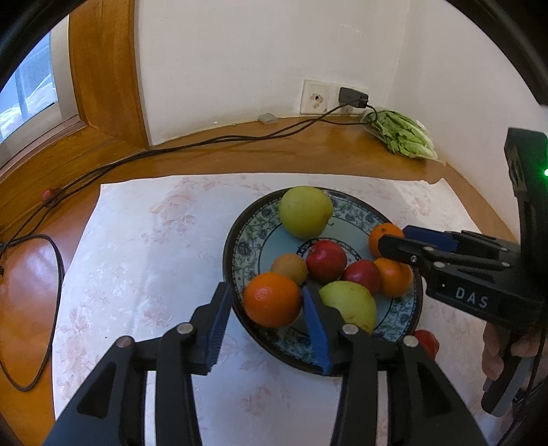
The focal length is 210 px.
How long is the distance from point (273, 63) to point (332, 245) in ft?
1.219

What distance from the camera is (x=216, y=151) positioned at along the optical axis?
11.74 inches

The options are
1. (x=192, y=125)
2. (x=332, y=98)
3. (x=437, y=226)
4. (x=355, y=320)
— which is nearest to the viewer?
(x=355, y=320)

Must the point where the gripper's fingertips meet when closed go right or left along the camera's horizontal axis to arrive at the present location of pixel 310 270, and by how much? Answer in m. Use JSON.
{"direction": "right", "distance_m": 0.032}

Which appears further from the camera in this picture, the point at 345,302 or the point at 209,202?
the point at 209,202

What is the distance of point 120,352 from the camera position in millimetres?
55

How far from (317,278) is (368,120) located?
0.428 m

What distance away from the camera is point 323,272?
0.143m

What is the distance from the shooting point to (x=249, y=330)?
11.7 cm

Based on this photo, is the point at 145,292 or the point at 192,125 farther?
the point at 192,125

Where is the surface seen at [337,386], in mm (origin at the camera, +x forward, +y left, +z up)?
(112, -49, -104)

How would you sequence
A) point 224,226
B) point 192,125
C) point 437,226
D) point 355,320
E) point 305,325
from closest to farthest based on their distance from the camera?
point 355,320, point 305,325, point 224,226, point 437,226, point 192,125

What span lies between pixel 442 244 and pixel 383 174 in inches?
8.34

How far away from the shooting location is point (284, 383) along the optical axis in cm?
11.2

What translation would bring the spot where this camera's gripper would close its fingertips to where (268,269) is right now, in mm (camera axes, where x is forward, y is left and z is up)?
(32, -1, 7)

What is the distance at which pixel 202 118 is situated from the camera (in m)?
0.323

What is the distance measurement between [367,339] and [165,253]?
0.162m

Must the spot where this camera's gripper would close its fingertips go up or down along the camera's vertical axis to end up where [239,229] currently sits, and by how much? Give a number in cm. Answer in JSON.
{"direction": "up", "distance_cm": 3.9}

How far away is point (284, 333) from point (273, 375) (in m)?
0.030

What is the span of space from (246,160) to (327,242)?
0.191 meters

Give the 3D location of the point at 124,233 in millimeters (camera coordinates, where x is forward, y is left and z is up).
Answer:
(173, 140, 1)

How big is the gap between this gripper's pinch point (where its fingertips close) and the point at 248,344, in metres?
0.041

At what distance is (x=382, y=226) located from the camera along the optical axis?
0.170 meters

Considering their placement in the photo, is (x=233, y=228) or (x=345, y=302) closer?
(x=345, y=302)

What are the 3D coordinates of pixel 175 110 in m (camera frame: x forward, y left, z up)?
(0.282, 0.152, 0.206)

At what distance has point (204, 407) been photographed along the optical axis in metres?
0.096

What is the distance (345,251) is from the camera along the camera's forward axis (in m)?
0.183
